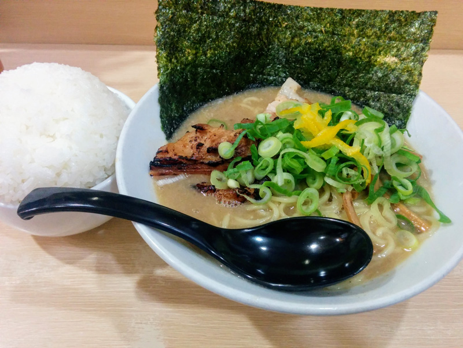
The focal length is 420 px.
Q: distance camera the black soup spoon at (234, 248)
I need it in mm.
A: Roughly 200 mm.
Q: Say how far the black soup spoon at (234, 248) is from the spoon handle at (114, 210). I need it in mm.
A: Roughly 60 mm.
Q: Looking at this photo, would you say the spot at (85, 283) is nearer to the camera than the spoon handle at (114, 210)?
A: No.
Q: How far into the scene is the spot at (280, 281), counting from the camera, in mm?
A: Roughly 191 mm.
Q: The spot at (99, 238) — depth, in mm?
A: Roughly 261 mm.
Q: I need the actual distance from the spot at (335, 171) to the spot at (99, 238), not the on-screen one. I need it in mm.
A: Roughly 150 mm.
